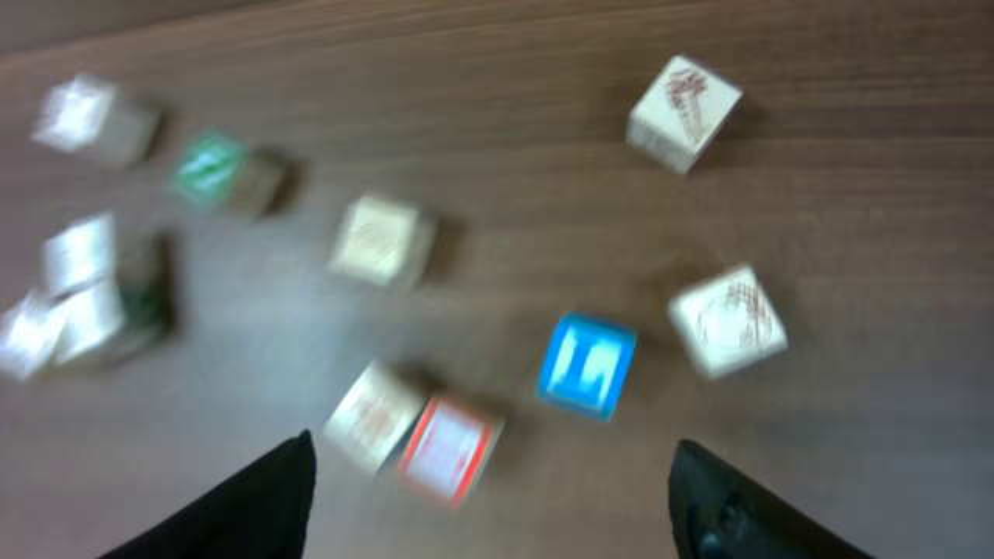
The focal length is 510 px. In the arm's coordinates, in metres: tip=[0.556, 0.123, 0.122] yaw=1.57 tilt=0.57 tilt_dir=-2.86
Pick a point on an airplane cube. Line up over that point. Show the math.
Airplane cube: at (592, 348)
Going straight down, the gripper lands at: (538, 398)
Error right in the picture: about 0.021 m
Error up in the picture: about 0.020 m
Picture right, in the arm's axes = (cos(yaw), sin(yaw)) = (cos(1.57), sin(1.57)) = (0.001, 1.000)
Picture up, in the arm's axes = (-sin(yaw), cos(yaw)) = (-1.000, 0.001)
Move = error right * picture right + error up * picture up = 0.021 * (0.001, 1.000) + 0.020 * (-1.000, 0.001) = (-0.020, 0.021) m
New position = tip + move = (0.556, 0.123) + (-0.020, 0.021) = (0.536, 0.144) m
Length of the move = sqrt((-0.020)^2 + 0.021^2) = 0.029 m
Lined up already (within 0.02 m)? 0.029 >= 0.02, so no
